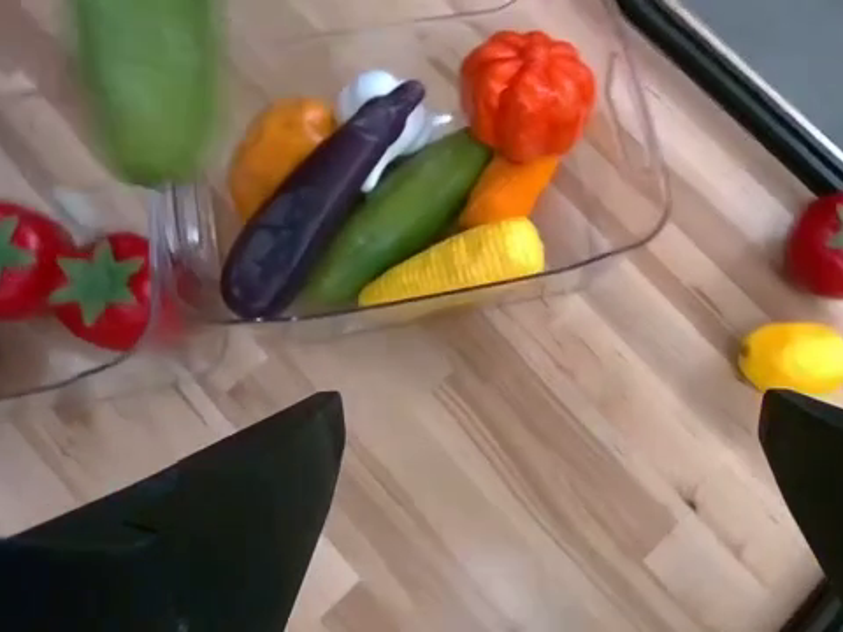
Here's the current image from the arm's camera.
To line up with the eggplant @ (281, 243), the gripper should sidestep left.
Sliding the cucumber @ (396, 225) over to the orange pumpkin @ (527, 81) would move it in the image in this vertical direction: up.
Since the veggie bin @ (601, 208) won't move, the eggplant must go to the right in the image to meet it.
